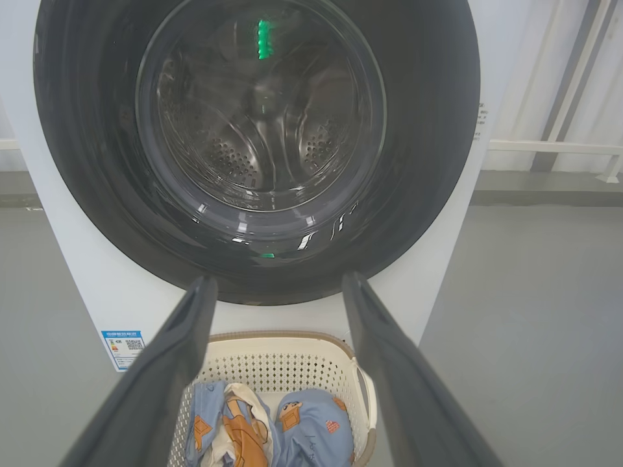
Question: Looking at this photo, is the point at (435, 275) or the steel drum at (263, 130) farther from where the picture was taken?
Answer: The point at (435, 275).

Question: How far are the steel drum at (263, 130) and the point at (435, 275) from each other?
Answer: 0.351 metres.

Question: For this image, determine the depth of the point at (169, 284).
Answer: 0.478 metres.

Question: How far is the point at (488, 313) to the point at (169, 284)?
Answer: 0.736 metres.

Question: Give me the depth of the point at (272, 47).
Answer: 0.360 metres.

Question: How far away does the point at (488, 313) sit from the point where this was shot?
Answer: 0.805 metres.

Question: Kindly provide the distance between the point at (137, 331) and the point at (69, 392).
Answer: 0.199 metres.

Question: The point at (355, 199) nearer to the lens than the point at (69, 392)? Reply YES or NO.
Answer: YES.

